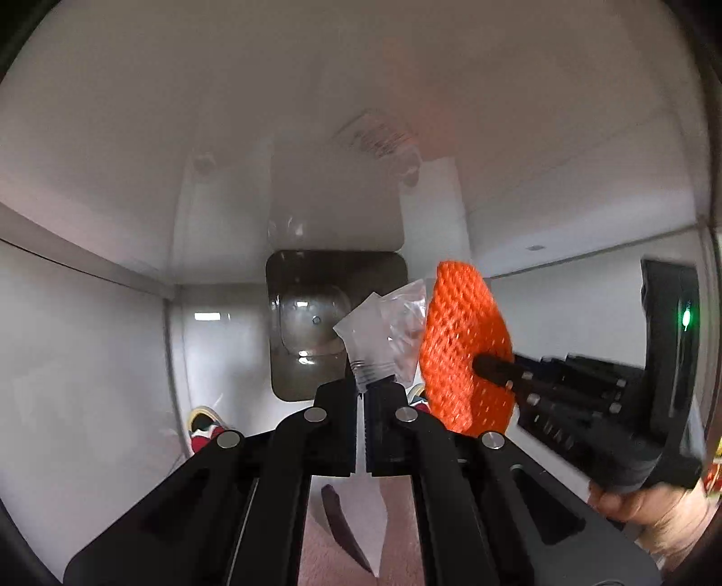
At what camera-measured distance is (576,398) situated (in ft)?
0.302

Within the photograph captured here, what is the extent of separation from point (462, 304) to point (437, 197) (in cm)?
9.2

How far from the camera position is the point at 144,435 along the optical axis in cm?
32.2

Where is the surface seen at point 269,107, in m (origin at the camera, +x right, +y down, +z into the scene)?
(-0.039, -0.078, 0.095)

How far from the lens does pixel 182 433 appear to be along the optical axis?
51.3 centimetres

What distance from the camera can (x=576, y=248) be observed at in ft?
1.353

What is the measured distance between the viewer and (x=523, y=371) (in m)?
0.133

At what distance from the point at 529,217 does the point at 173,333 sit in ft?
2.439

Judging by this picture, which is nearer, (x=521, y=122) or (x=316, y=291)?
(x=521, y=122)

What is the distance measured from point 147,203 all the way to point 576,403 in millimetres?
295

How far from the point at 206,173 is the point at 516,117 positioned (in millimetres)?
176

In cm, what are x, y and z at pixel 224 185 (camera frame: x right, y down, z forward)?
(-9.2, -7.1, 16.1)

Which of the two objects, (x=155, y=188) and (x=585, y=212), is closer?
(x=155, y=188)

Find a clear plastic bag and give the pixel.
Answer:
(384, 334)

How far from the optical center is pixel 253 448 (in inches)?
2.59

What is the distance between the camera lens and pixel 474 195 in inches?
8.09

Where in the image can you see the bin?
(336, 325)

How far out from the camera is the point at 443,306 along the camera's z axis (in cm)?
17.8

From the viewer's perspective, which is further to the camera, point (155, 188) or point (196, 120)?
point (155, 188)
